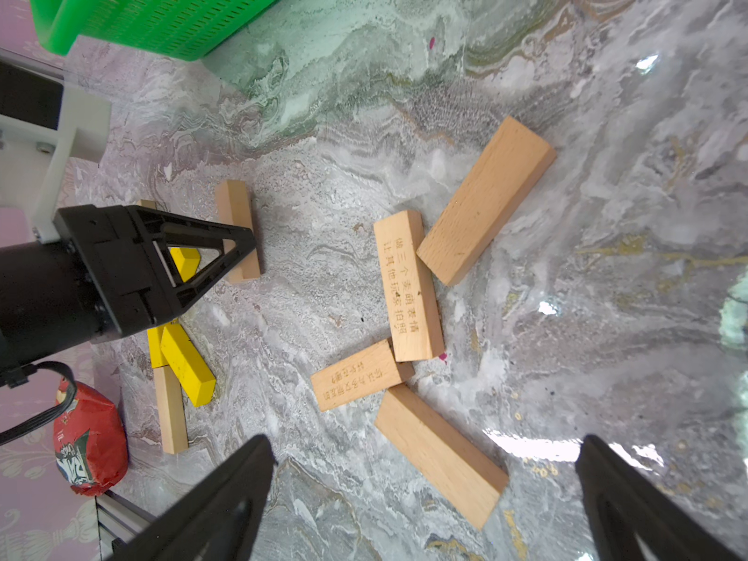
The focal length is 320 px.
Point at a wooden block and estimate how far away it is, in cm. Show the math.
Location: (515, 160)
Edges: (460, 186), (506, 221)
Size in pixels = √((506 − 460)² + (221 − 186)²) = 58 px
Real size ≈ 2.7 cm
Distance from the camera = focal length × real size ÷ size in pixels = 320 × 2.7 ÷ 58 = 14.9 cm
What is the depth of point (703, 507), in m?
0.119
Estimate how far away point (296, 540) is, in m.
0.255
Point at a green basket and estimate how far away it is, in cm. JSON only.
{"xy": [176, 28], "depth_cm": 24.2}
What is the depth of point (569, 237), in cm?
14.0
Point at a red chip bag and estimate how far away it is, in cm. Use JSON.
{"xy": [89, 431], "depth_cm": 43.6}
